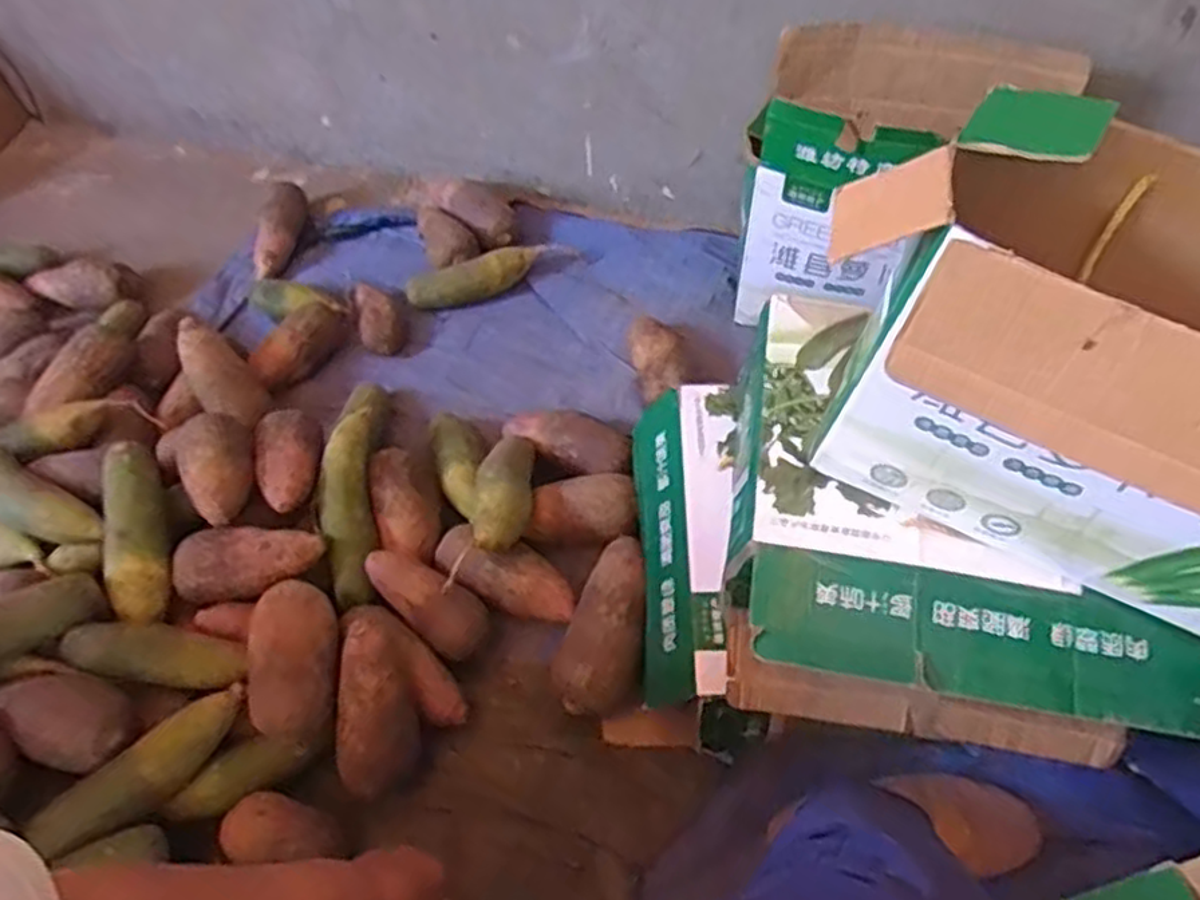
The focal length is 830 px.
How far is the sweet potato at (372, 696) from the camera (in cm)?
78.2
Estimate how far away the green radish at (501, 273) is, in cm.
122.9
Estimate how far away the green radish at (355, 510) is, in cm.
94.2
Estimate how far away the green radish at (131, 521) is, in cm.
87.9
